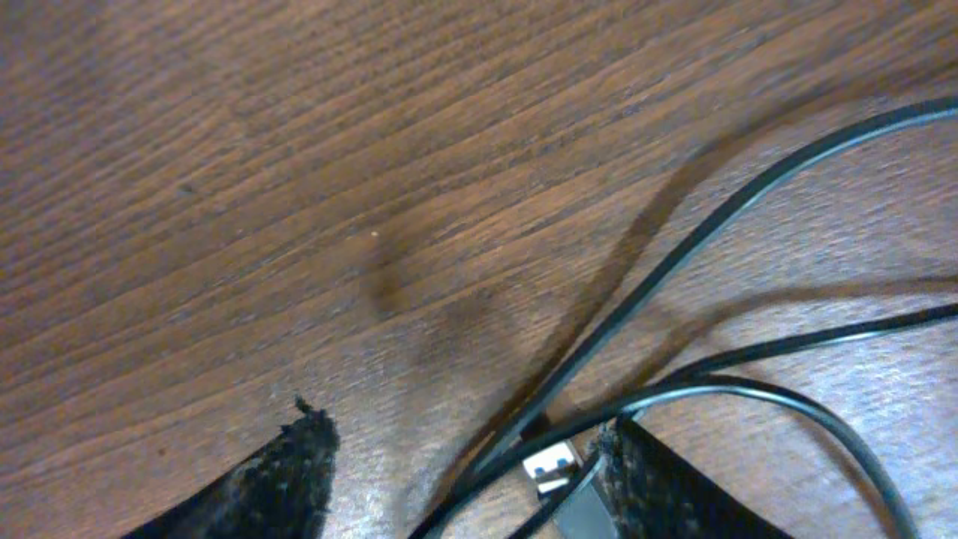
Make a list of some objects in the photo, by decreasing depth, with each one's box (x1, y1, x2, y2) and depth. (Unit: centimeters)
- USB connector: [522, 442, 581, 497]; 12.2 cm
- black cable: [509, 451, 602, 539]; 12.1 cm
- black cable: [410, 376, 918, 539]; 11.8 cm
- black cable: [452, 97, 958, 491]; 10.2 cm

